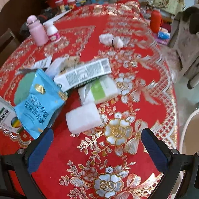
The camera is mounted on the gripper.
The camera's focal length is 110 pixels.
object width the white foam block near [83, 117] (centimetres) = 5.7
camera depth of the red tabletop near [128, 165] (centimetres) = 14.6
